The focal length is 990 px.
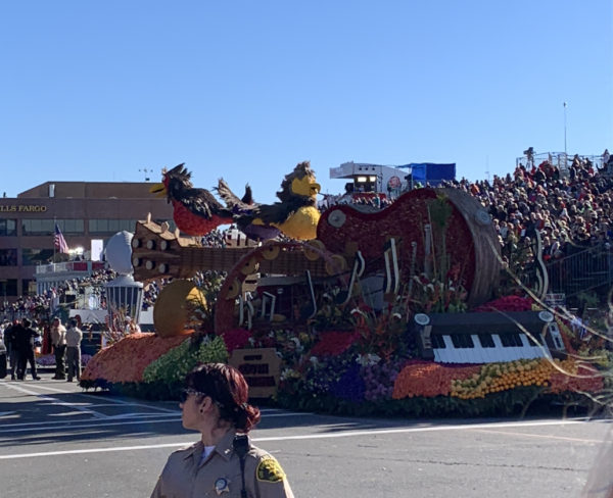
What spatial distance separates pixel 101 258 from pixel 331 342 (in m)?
46.5

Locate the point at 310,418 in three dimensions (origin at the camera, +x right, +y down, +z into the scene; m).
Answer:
(0.05, 2.44, 14.20)

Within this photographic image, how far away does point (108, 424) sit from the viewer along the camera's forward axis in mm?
13969

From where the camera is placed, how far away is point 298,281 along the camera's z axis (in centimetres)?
1853

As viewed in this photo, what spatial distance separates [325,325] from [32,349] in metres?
12.3

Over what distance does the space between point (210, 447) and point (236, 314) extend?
14.2 meters

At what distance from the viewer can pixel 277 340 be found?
16.5m

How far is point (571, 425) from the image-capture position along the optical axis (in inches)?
480

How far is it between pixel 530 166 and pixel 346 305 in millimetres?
17082

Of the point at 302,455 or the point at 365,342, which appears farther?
the point at 365,342

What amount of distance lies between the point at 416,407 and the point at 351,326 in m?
2.52

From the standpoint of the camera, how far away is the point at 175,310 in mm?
19125

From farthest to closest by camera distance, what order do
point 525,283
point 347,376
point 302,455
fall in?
point 525,283
point 347,376
point 302,455

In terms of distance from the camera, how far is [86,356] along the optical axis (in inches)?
1112

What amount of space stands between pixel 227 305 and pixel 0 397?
523 centimetres

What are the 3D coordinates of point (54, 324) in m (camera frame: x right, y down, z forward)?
(-6.50, 1.94, 25.53)

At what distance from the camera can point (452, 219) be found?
16.9 m

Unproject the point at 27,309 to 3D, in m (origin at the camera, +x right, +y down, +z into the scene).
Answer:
(-16.60, 3.61, 58.72)

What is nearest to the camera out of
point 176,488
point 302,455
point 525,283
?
point 176,488

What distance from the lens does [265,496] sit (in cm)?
373

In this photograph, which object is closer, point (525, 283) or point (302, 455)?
point (302, 455)

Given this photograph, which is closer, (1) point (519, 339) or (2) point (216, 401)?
(2) point (216, 401)

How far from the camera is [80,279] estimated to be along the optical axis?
5803cm
